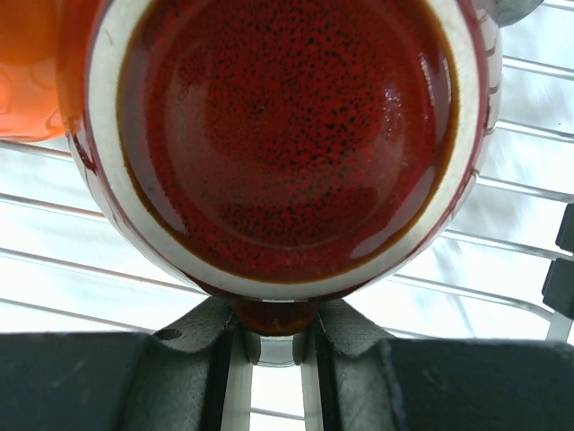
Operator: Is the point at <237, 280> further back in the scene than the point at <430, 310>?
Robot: no
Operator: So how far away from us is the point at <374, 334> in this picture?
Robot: 2.9 inches
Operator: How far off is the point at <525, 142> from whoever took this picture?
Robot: 6.8 inches
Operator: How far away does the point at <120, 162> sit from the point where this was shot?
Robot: 2.7 inches
